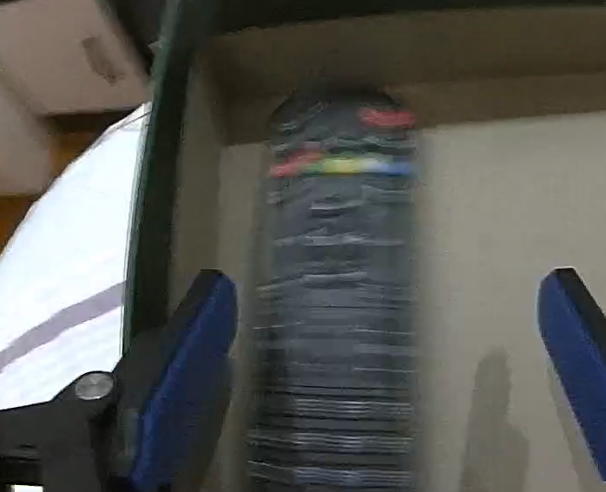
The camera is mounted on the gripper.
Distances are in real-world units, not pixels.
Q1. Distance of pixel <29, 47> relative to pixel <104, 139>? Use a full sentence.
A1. Taking depth into account, pixel <104, 139> and pixel <29, 47> are 0.773 metres apart.

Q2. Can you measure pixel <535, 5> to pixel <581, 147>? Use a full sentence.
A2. Pixel <581, 147> lies at a distance from pixel <535, 5> of about 0.052 metres.

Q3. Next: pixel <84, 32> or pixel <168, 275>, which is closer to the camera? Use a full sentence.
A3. Measured from the camera, the closer of pixel <84, 32> and pixel <168, 275> is pixel <168, 275>.

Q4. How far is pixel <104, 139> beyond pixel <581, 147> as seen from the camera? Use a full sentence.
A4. The camera's distance to pixel <104, 139> is greater than its distance to pixel <581, 147> by 0.040 metres.

